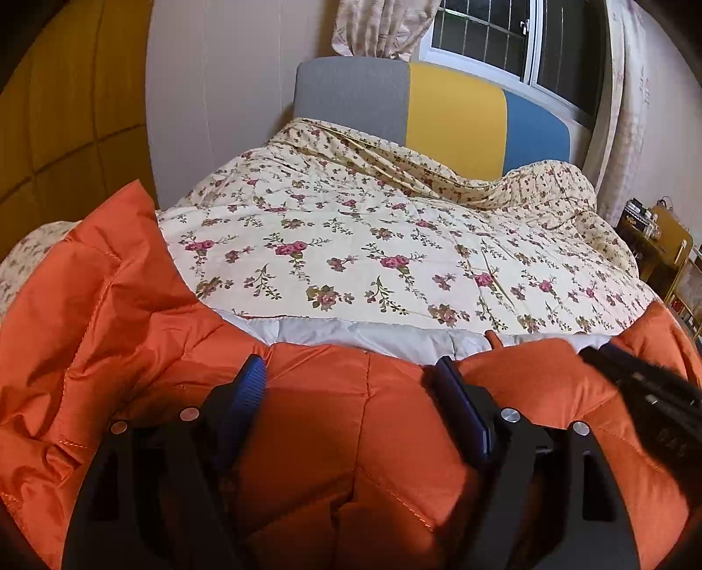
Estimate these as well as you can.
Q1. How far back from the lens is the spot at pixel (320, 114)?
A1. It's roughly 73.8 centimeters from the lens.

Q2. Estimate depth: the spot at pixel (365, 368).
A2. Estimated at 11.0 centimeters.

Q3. Give the depth of the spot at pixel (309, 309) relative to the camera.
A3. Looks like 20.4 centimeters.

Q4. How far is the spot at pixel (181, 419) from where the picture was taken?
A4. It's about 6.0 centimeters away.

Q5. Camera-to-spot at pixel (199, 137) range?
A5. Close to 104.1 centimeters.

Q6. The spot at pixel (503, 116) is how far from the camera?
A6. It's about 70.8 centimeters away.

Q7. depth from camera for the spot at pixel (491, 166)
A7. Its depth is about 78.7 centimeters.

